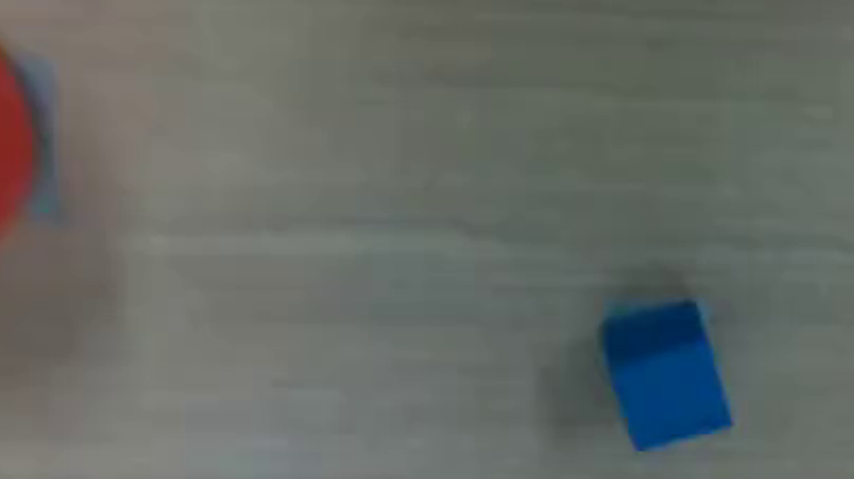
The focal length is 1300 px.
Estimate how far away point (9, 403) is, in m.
0.345
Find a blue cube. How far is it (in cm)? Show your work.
Position in the image: (661, 360)
Edges: (646, 309), (682, 440)
Size in pixels = sqrt((682 - 646)^2 + (440 - 309)^2) = 136 px
Physical size ≈ 3.6 cm
Distance = focal length * physical size / size in pixels = 1300 * 3.6 / 136 = 34.4 cm
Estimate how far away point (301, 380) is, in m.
0.344
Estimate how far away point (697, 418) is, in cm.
31.6
